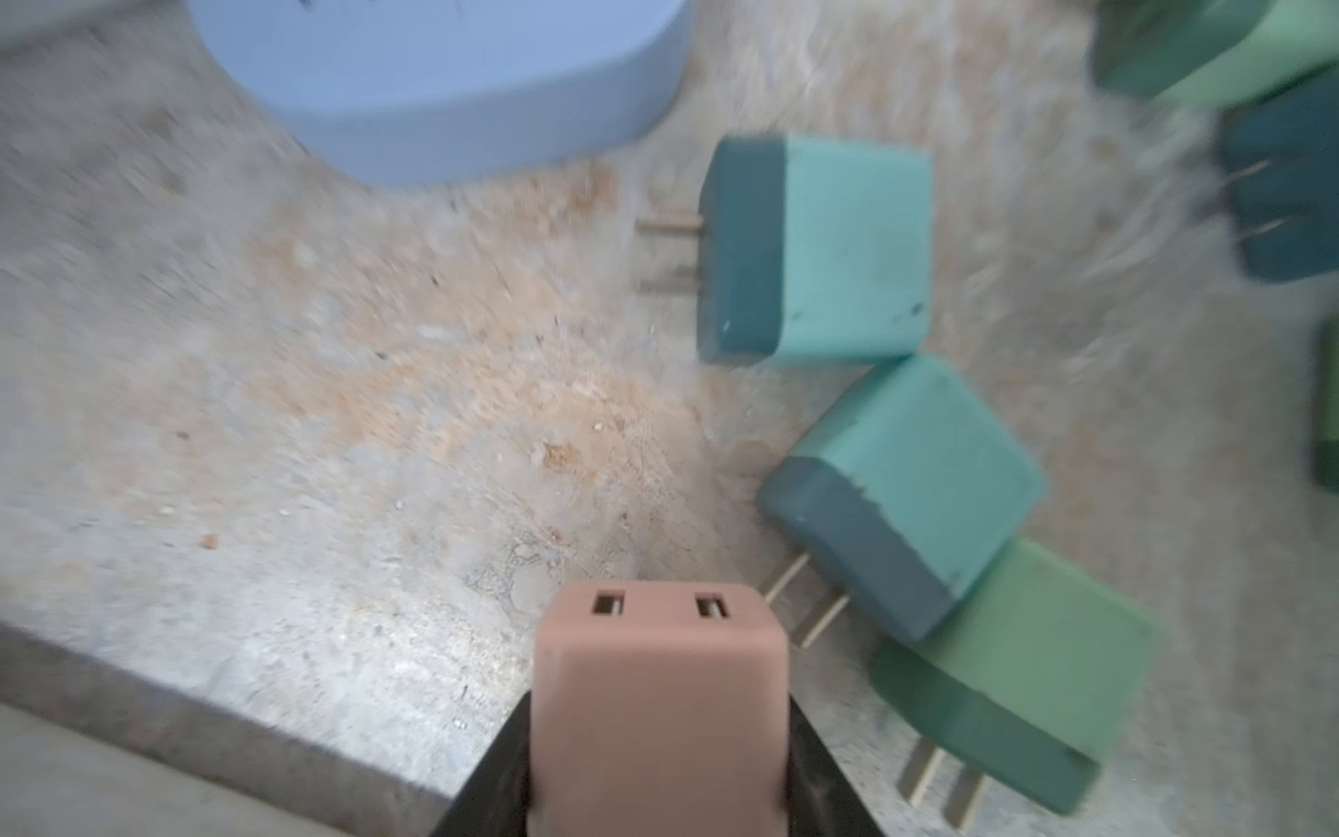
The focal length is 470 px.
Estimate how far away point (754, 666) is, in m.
0.070
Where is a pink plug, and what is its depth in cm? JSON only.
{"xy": [656, 674], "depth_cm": 6.9}
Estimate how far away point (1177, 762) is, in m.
0.129
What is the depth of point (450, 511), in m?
0.118
